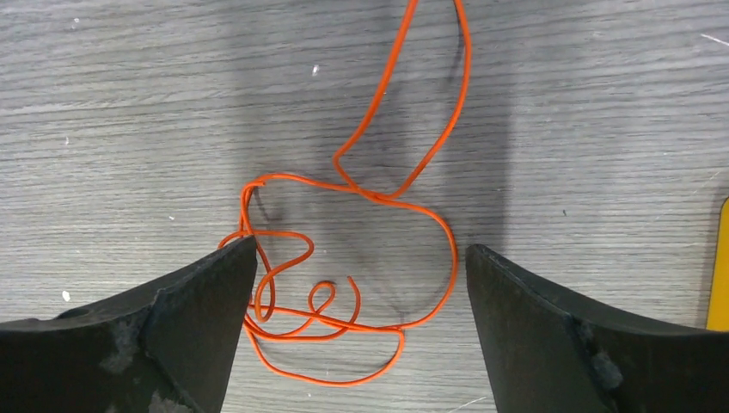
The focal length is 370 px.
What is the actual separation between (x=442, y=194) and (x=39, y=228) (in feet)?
0.616

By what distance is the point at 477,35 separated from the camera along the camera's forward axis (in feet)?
0.404

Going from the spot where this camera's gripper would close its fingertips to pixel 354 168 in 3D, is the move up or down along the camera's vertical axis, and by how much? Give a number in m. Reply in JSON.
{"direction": "up", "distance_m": 0.032}

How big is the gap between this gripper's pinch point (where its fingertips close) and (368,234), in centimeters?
0.8

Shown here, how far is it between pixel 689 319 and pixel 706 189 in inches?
2.19

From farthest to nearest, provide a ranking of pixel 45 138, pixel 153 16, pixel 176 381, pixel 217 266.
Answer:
pixel 45 138 → pixel 153 16 → pixel 217 266 → pixel 176 381

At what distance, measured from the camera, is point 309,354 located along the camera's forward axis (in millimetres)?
180

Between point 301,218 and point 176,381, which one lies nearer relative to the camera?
point 176,381

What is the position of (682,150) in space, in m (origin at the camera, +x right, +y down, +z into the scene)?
(0.109, -0.020, 0.127)

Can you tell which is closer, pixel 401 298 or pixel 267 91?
pixel 267 91

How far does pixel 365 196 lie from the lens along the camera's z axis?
0.460ft

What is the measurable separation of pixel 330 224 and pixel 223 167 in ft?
0.162

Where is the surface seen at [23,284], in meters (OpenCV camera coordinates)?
(-0.176, 0.039, 0.189)

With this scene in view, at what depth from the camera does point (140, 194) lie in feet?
0.529

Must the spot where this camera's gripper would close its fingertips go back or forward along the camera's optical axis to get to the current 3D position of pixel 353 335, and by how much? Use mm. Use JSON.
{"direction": "forward", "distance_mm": 24}

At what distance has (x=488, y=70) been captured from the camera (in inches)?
4.98

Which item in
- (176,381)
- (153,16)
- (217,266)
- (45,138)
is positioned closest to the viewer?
(176,381)

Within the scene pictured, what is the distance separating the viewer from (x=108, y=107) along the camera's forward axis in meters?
0.149

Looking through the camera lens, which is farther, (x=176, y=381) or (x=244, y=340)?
(x=244, y=340)

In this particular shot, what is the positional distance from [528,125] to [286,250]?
10.8 centimetres

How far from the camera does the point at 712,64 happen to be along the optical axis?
0.118 m

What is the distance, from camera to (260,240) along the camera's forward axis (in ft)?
0.530

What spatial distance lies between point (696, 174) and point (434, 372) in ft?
0.430

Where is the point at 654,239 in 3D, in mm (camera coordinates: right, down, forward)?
(109, 12, 139)

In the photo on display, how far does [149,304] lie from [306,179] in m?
0.076

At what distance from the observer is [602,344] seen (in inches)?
2.47

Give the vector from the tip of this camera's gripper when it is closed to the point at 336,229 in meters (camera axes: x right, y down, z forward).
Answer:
(-0.009, -0.008, 0.005)
